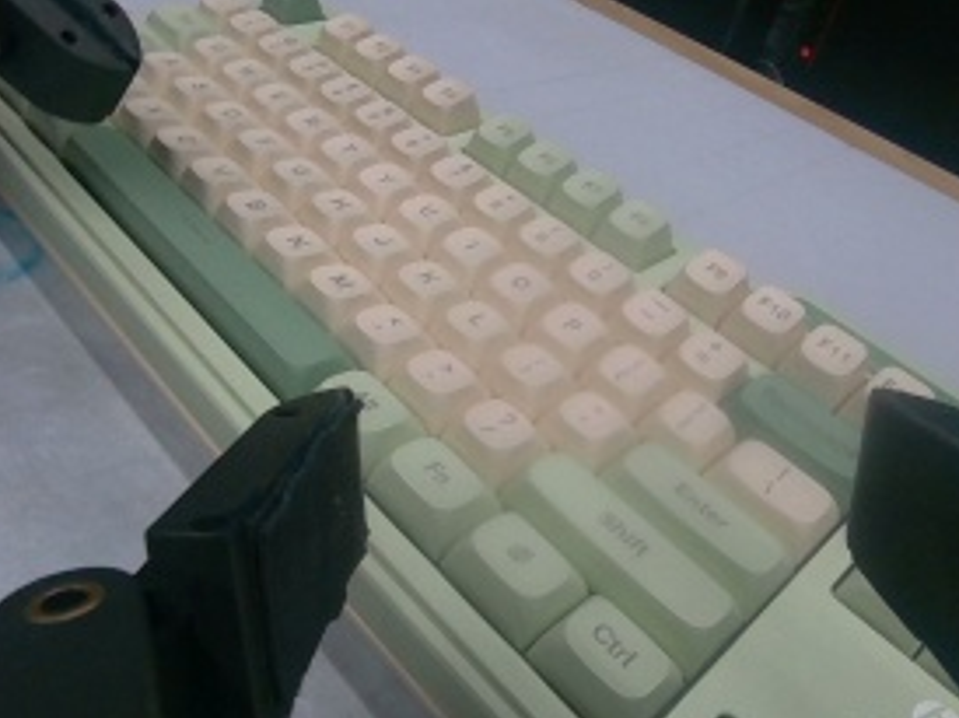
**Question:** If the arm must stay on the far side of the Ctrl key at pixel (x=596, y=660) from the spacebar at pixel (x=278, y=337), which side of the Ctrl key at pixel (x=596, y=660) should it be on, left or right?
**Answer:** Right

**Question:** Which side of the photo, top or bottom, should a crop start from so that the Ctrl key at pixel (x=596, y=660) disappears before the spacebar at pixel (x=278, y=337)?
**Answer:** Bottom

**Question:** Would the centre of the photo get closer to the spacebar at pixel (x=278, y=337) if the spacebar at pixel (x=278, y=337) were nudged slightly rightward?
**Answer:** Yes

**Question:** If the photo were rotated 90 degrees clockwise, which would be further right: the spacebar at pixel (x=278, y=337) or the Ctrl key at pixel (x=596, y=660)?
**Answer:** The spacebar

